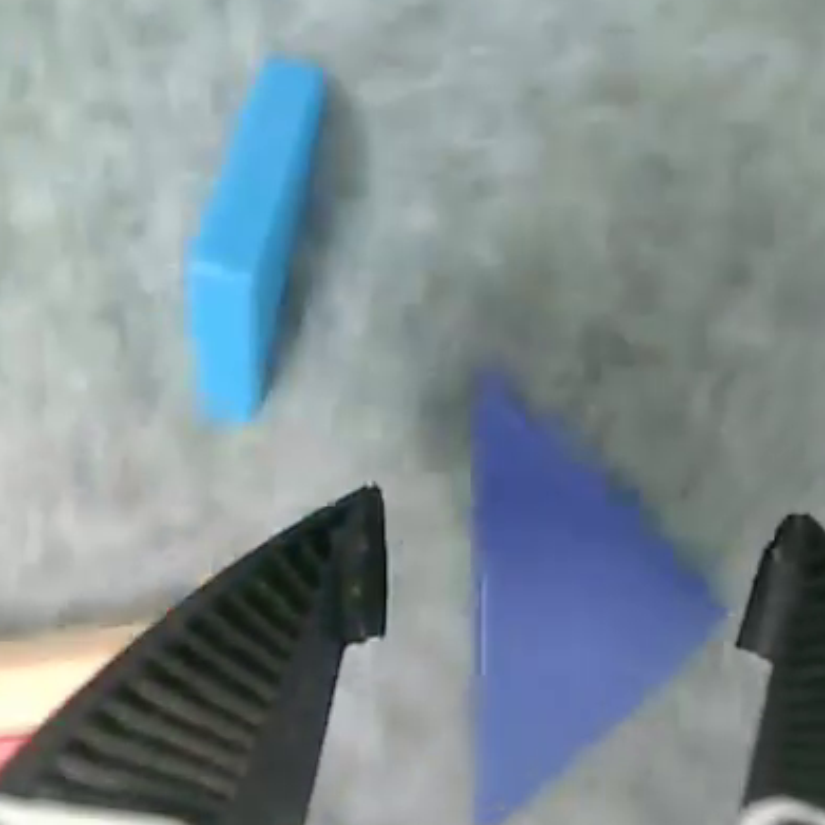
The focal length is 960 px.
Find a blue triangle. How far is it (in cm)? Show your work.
Location: (589, 608)
Endpoints: (478, 605), (718, 603)
Size in the image = √((718 - 478)² + (605 - 603)²) = 240 px
True size ≈ 3.4 cm
Distance from the camera = focal length · true size / size in the image = 960 · 3.4 / 240 = 13.6 cm
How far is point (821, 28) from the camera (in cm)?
12.2
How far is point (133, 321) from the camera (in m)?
0.13
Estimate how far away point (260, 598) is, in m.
0.10
